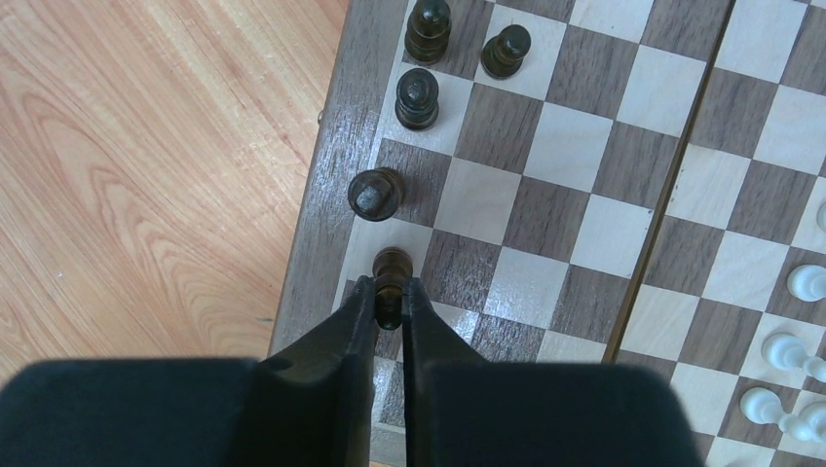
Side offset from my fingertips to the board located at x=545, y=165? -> 6.2 cm to the right
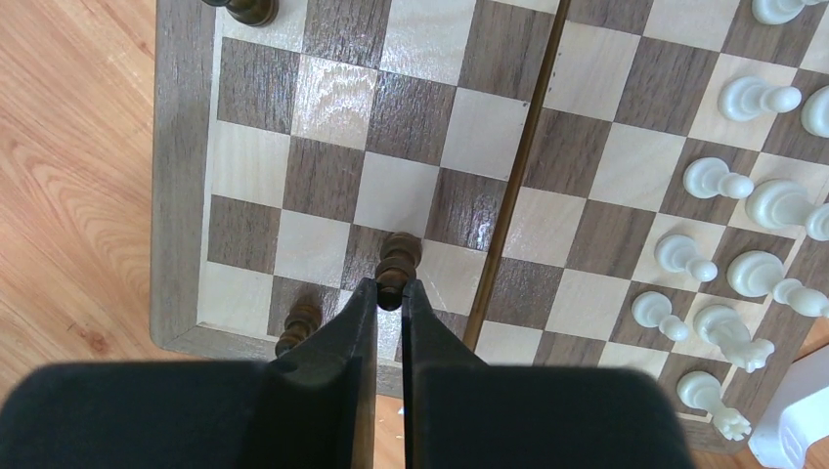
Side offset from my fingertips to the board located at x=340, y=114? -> 2.1 cm to the left
